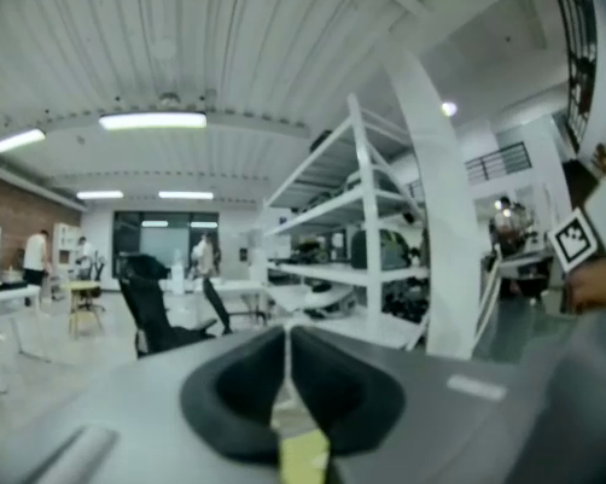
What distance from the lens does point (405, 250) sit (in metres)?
1.080

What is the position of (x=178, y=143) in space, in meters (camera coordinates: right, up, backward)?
(-1.950, 1.581, -2.255)

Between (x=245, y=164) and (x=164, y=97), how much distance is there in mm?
2272

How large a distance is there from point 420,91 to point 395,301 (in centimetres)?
164.3

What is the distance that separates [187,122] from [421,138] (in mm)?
2072

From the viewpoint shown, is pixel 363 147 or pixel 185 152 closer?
pixel 363 147

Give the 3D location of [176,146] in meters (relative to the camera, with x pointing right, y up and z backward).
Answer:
(-2.033, 1.572, -2.337)

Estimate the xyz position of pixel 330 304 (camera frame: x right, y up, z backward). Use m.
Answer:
(0.210, -0.475, -1.339)

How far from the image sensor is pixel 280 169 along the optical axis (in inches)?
143.49

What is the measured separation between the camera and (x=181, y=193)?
3.518 metres

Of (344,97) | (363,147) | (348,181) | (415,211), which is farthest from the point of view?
(344,97)

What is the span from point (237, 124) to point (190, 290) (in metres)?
4.755

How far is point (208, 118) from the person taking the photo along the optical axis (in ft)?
5.750

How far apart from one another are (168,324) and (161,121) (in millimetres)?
1902

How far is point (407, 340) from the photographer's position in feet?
3.037

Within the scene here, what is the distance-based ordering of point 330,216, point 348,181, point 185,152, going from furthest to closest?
point 185,152 → point 330,216 → point 348,181

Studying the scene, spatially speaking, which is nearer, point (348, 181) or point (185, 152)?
point (348, 181)

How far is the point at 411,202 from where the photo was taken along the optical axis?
3.130 feet

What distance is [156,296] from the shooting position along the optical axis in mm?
838

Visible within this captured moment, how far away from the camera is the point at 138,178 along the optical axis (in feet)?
9.434

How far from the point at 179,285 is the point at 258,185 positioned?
3552mm

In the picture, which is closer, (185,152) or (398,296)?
(398,296)

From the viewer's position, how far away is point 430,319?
2.953 ft
